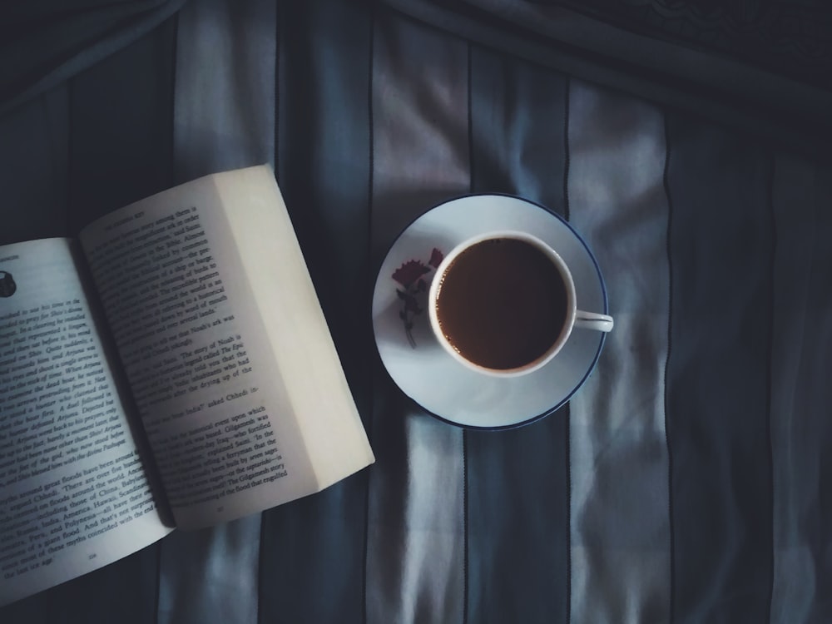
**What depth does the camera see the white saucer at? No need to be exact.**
approx. 67 cm

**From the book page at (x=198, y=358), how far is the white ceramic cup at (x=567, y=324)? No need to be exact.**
approx. 22 cm

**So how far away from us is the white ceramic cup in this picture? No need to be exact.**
approx. 63 cm

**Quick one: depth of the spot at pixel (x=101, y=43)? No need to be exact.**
approx. 67 cm

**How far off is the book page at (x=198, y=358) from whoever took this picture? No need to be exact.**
approx. 62 cm

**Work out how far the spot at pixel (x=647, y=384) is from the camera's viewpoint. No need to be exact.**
approx. 68 cm

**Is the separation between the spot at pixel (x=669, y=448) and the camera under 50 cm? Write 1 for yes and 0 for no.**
0

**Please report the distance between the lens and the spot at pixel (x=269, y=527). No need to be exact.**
approx. 67 cm

